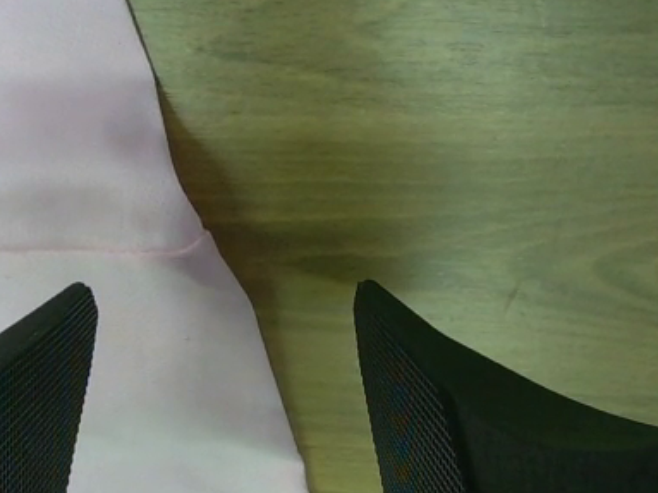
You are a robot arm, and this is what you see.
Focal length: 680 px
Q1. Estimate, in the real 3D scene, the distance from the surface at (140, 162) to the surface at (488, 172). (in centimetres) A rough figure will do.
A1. Approx. 9 cm.

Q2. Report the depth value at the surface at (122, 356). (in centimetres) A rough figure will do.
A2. Approx. 20 cm.

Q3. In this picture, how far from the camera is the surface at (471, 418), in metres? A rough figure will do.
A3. Approx. 0.08 m.

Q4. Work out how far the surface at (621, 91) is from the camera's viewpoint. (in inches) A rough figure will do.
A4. Approx. 7 in.

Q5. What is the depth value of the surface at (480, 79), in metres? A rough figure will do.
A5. Approx. 0.18 m.

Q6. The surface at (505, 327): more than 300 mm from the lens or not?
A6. No.

